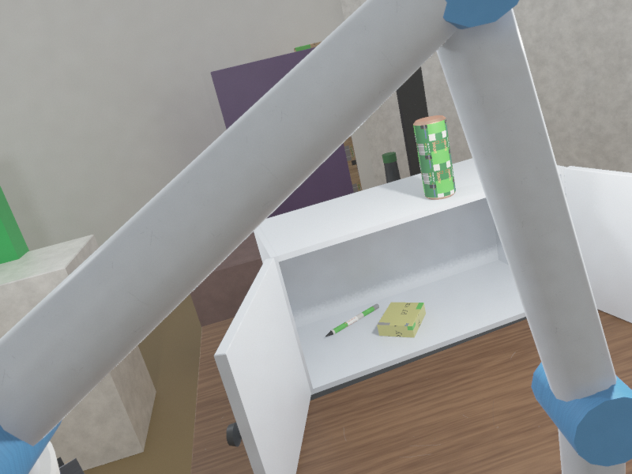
Question: How much further away from here is the pen at (x=353, y=320) than the can at (x=434, y=157)? Reply in plain English.
Answer: The pen at (x=353, y=320) is 20 cm farther back.

Question: Depth comparison between the surface at (x=388, y=336) and the surface at (x=231, y=342): which is farther? Reply in plain English.
Answer: That would be the surface at (x=388, y=336).

Question: am i right that the surface at (x=57, y=311) is further from camera than the box at (x=401, y=319)
Answer: no

